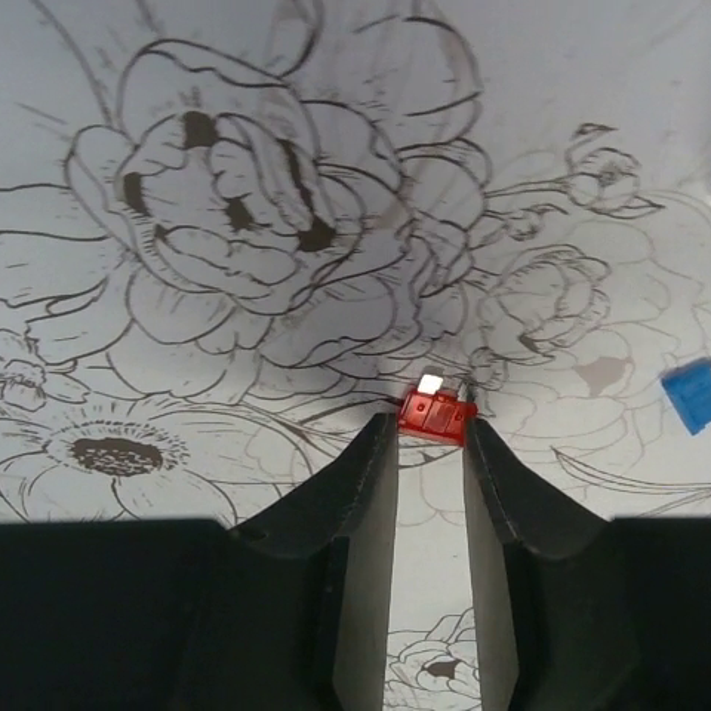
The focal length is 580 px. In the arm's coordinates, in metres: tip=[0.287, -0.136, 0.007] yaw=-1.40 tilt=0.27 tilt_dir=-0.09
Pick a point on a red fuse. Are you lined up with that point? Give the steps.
Red fuse: at (434, 415)
Where the gripper would land: (413, 427)
Error right in the picture ≈ 0.005 m
Error up in the picture ≈ 0.002 m
Picture right, in the arm's axes = (cos(yaw), sin(yaw)) = (cos(-1.40), sin(-1.40)) = (0.170, -0.985)
Picture up, in the arm's axes = (-sin(yaw), cos(yaw)) = (0.985, 0.170)
Move = error right · picture right + error up · picture up = 0.005 · (0.170, -0.985) + 0.002 · (0.985, 0.170) = (0.003, -0.005) m
New position = tip + move = (0.287, -0.136) + (0.003, -0.005) = (0.290, -0.141) m
Length of the move = √(0.003² + (-0.005)²) = 0.006 m
Lined up (within 0.02 m)? 0.006 < 0.02, so yes
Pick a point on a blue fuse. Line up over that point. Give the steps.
Blue fuse: at (701, 388)
Where the gripper would land: (413, 427)
Error right in the picture ≈ 0.074 m
Error up in the picture ≈ 0.007 m
Picture right, in the arm's axes = (cos(yaw), sin(yaw)) = (cos(-1.40), sin(-1.40)) = (0.170, -0.985)
Picture up, in the arm's axes = (-sin(yaw), cos(yaw)) = (0.985, 0.170)
Move = error right · picture right + error up · picture up = 0.074 · (0.170, -0.985) + 0.007 · (0.985, 0.170) = (0.019, -0.072) m
New position = tip + move = (0.287, -0.136) + (0.019, -0.072) = (0.306, -0.208) m
Length of the move = √(0.019² + (-0.072)²) = 0.074 m
Lined up to begin with (within 0.02 m)? 0.074 ≥ 0.02, so no
